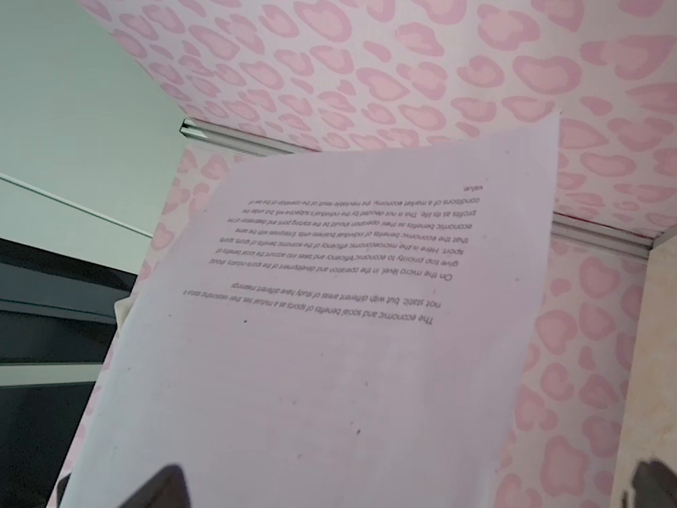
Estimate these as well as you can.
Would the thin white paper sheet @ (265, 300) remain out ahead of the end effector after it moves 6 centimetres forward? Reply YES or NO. YES.
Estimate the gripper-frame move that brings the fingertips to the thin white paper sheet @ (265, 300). 5.9 centimetres left, 3.2 centimetres down, 10.6 centimetres forward.
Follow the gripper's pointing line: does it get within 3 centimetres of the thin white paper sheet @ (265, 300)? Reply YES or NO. NO.
